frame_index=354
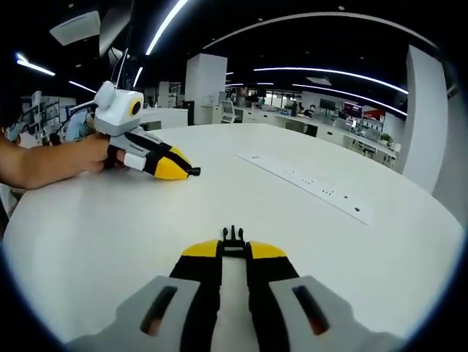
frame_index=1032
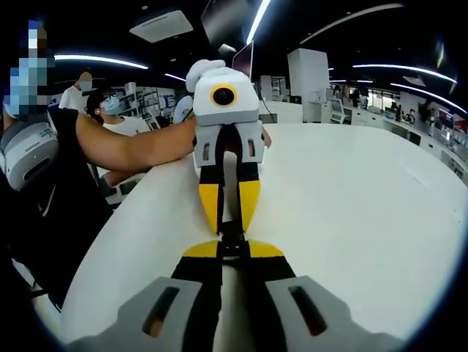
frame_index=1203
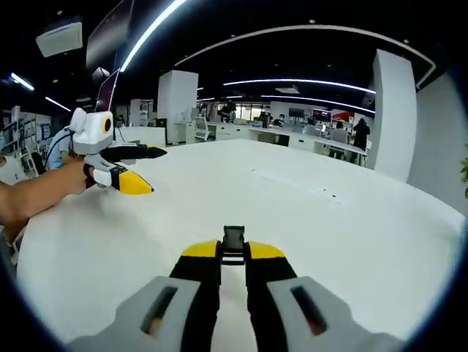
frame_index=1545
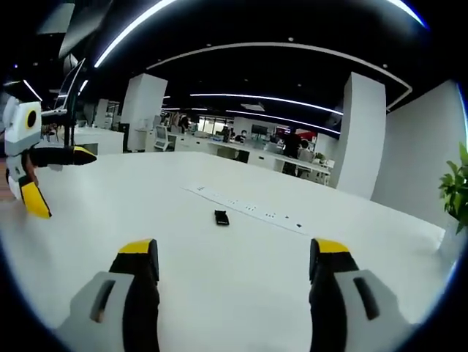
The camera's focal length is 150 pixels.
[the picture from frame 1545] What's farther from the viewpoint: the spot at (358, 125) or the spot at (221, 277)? spot at (358, 125)
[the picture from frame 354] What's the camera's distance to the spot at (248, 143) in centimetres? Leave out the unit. 43.9
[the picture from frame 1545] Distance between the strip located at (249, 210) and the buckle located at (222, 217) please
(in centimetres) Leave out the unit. 7.0
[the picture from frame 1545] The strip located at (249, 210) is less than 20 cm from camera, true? No.
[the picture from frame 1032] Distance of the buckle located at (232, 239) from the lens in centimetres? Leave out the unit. 13.2
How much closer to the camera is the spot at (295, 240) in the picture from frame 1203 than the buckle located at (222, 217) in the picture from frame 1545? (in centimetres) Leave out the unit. 5.9
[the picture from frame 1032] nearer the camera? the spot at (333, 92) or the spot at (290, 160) spot at (290, 160)
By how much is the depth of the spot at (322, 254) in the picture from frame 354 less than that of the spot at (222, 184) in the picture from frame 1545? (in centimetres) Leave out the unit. 29.6
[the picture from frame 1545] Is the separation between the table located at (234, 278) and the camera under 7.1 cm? No.
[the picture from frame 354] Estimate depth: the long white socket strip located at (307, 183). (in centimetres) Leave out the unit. 24.2
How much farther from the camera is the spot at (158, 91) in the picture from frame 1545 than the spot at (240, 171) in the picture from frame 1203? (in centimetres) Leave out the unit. 339.2
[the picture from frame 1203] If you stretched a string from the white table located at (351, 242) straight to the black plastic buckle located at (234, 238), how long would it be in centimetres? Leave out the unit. 18.8
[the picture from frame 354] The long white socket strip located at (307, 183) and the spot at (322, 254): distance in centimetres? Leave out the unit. 14.5
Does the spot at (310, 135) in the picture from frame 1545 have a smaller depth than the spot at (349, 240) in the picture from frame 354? No.
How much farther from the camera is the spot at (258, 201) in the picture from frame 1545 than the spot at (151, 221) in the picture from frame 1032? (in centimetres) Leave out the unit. 17.4
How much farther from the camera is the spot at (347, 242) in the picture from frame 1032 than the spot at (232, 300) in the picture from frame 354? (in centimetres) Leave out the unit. 3.0
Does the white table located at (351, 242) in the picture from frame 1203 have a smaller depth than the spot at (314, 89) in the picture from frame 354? Yes.
